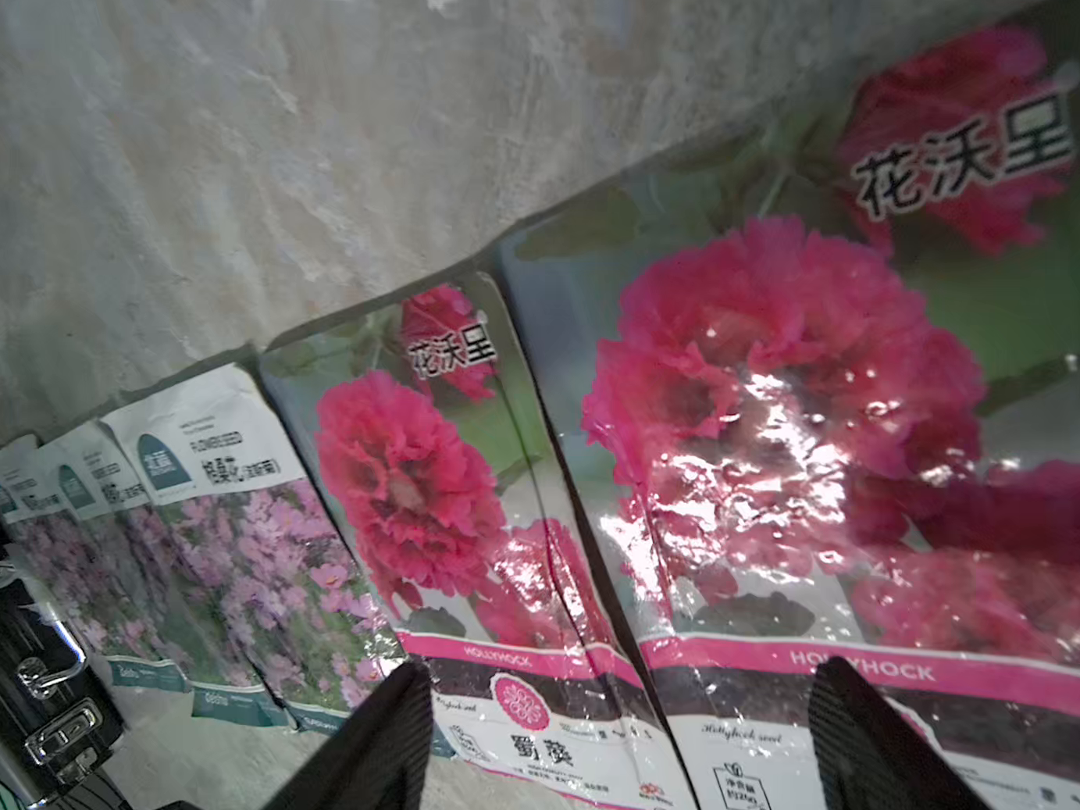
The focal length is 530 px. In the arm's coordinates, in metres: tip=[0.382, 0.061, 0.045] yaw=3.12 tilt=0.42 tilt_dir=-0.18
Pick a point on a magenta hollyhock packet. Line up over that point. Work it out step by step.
Magenta hollyhock packet: pixel (404, 398)
Where the gripper would land: (678, 548)
Offset right in the picture: about -0.082 m
Offset up in the picture: about 0.022 m
Picture right, in the arm's axes = (cos(yaw), sin(yaw)) = (cos(3.12), sin(3.12)) = (-1.000, 0.022)
Picture up, in the arm's axes = (-sin(yaw), cos(yaw)) = (-0.022, -1.000)
Move = offset right * picture right + offset up * picture up = -0.082 * (-1.000, 0.022) + 0.022 * (-0.022, -1.000) = (0.082, -0.024) m
Target = tip + move = (0.382, 0.061) + (0.082, -0.024) = (0.464, 0.037) m
Distance to move = sqrt(0.082^2 + (-0.024)^2) = 0.085 m
Lined up to begin with (within 0.02 m)? 0.085 >= 0.02, so no
